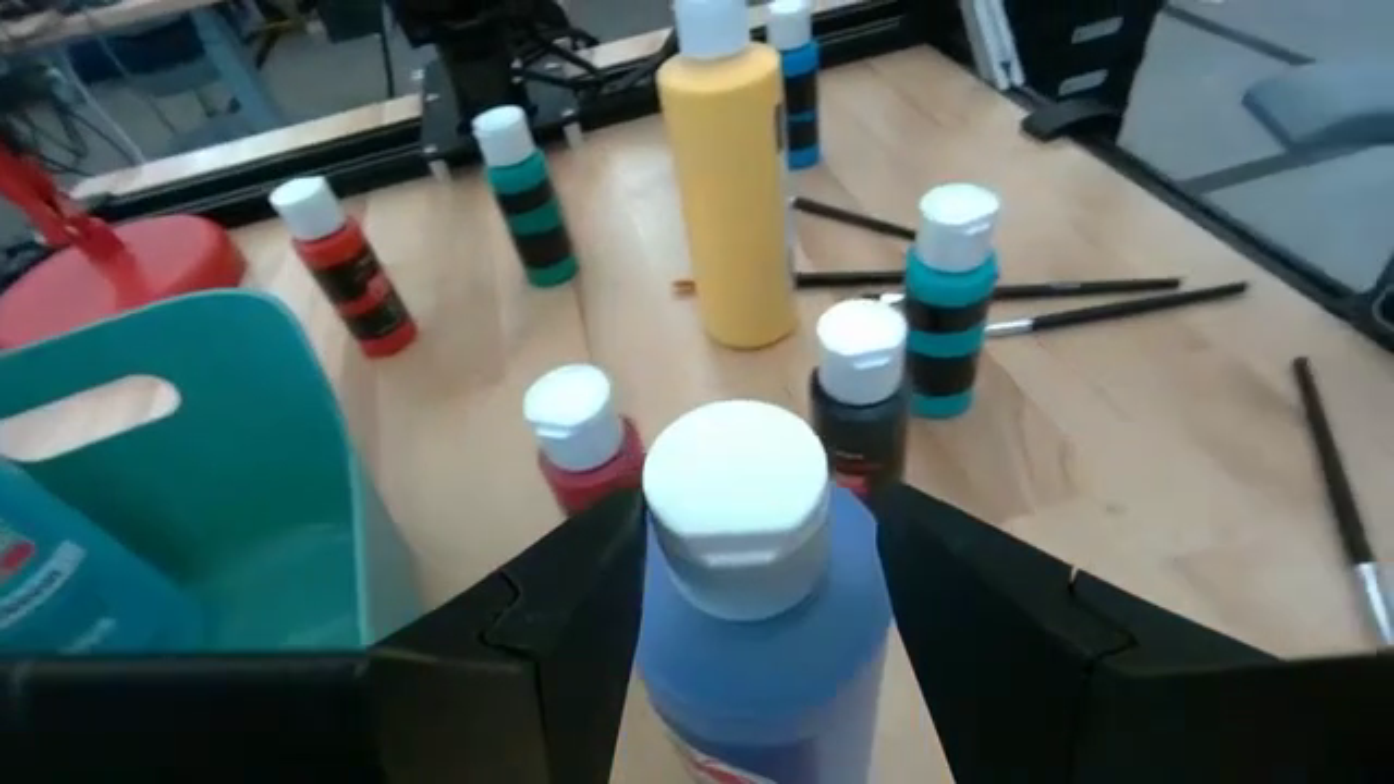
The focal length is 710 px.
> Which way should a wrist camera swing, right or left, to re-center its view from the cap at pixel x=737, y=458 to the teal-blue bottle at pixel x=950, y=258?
right
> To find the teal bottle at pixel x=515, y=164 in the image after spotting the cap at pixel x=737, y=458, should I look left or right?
left
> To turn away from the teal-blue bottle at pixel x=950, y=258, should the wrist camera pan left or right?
left
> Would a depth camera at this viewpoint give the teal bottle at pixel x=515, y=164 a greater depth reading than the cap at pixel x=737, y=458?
yes
